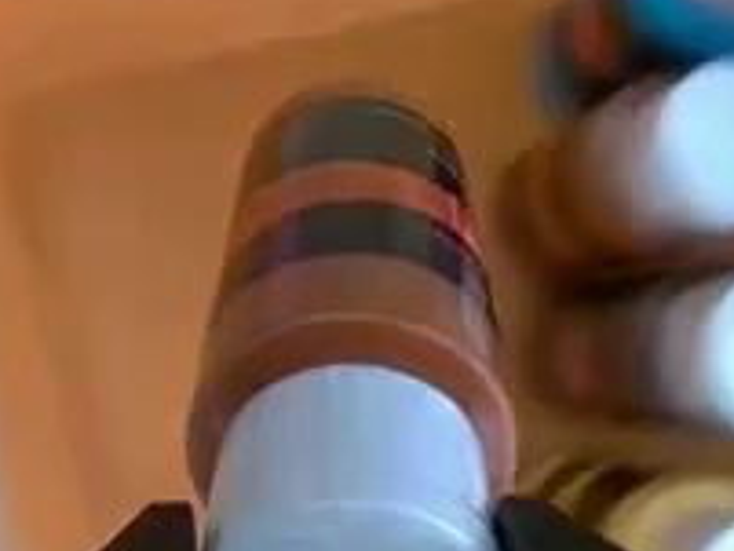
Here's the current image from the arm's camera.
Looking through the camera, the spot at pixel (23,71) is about 10.6 inches away.
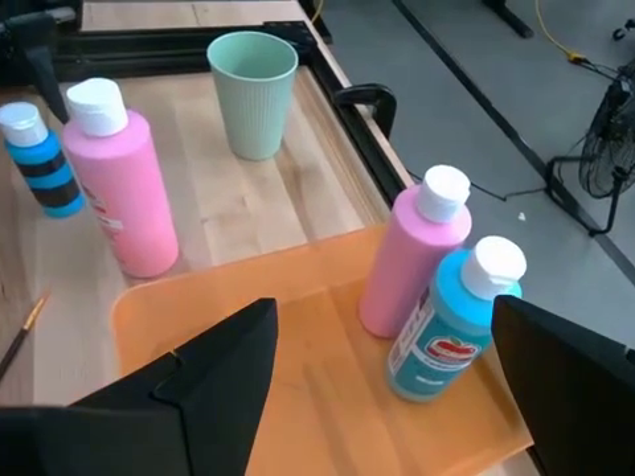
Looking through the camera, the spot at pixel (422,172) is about 69.0 inches away.
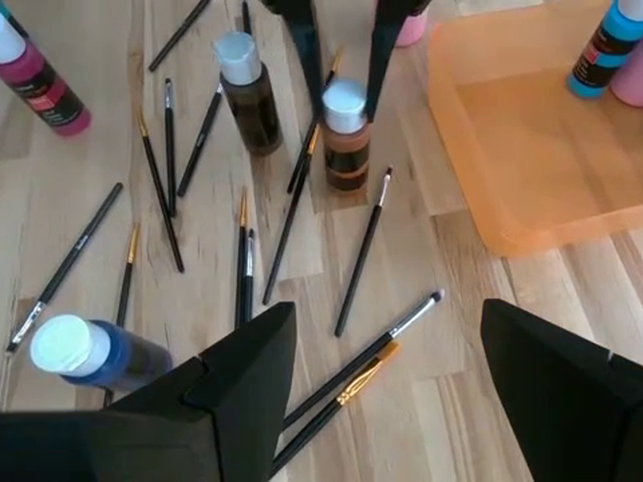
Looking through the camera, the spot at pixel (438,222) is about 13.0 inches away.
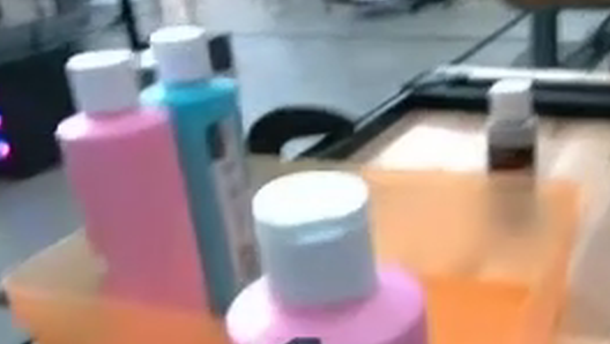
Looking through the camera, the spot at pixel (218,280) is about 15.1 inches away.
